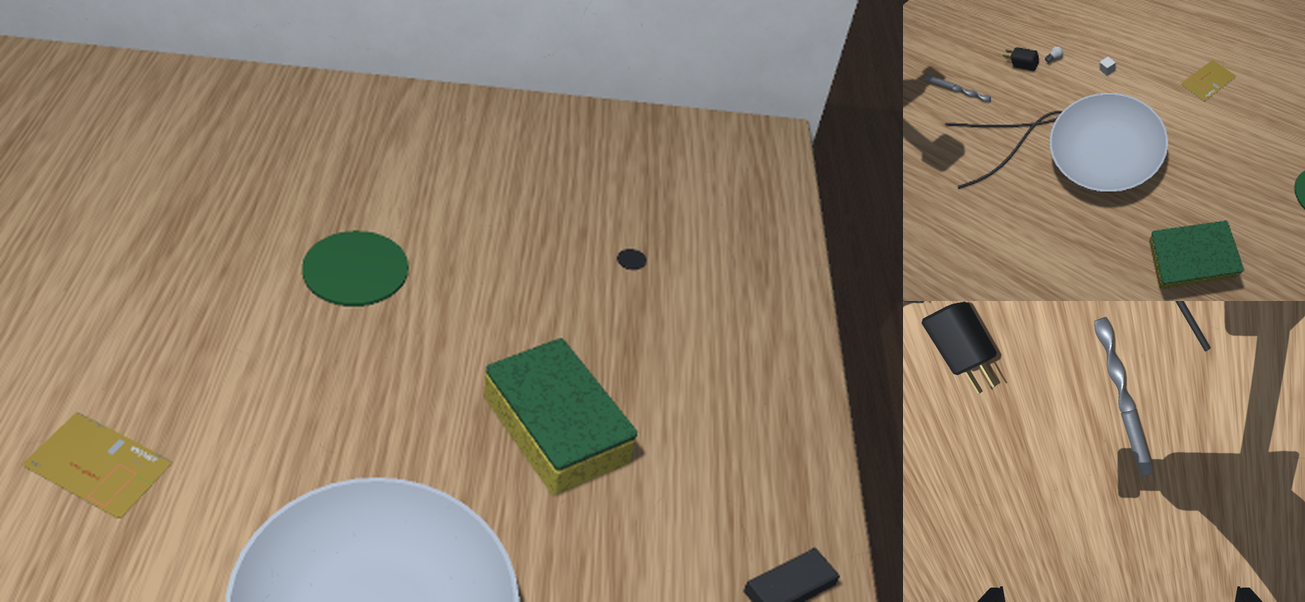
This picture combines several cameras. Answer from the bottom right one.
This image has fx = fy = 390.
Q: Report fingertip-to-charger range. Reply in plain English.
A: The Euclidean distance from the gripper fingertips to the charger is 20.6cm.
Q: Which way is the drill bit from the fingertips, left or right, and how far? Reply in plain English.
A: Measured left/right from the fingertips, the drill bit sits 0.2cm to the right.
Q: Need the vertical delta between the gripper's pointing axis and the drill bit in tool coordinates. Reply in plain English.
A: In the gripper's frame, the drill bit sits relative to its pointing line, up or down, at 1.2cm up.
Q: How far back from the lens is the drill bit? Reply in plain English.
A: The z-distance from the camera to the drill bit is 29.1cm.
